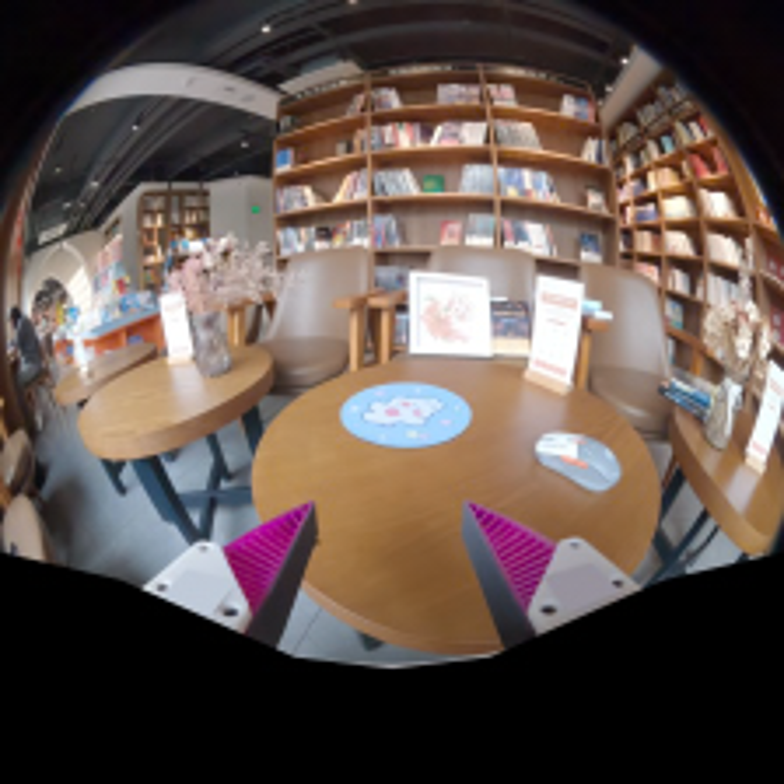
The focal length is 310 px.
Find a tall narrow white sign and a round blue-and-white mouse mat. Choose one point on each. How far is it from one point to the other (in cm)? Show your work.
Tall narrow white sign: at (554, 330), depth ≈ 53.1 cm
Round blue-and-white mouse mat: at (407, 414), depth ≈ 47.4 cm
Difference across the image ≈ 33.1 cm
Depth difference = 53.1 - 47.4 = 5.7 cm
Straight-line distance = √(difference across the image² + depth difference²) = √(33.1² + 5.7²) = 33.6 cm
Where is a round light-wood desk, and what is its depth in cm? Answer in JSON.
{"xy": [393, 502], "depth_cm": 30.8}
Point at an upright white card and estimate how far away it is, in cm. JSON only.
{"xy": [176, 327], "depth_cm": 71.9}
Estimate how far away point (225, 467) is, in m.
1.035
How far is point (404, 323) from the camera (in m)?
1.976
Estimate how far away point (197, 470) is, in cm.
113.1
